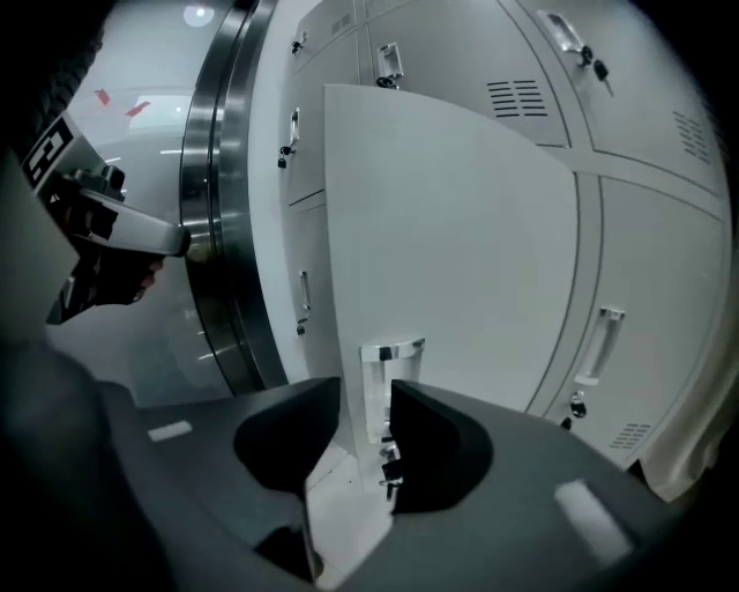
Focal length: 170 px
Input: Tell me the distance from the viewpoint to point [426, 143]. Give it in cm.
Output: approximately 18.8 cm
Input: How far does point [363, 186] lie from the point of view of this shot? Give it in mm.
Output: approximately 264 mm
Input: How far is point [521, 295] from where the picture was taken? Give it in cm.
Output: approximately 17.1 cm
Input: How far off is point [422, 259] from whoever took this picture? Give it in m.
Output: approximately 0.238 m
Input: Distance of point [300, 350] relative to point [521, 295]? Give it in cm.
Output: approximately 60.1 cm
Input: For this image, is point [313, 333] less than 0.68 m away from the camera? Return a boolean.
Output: true
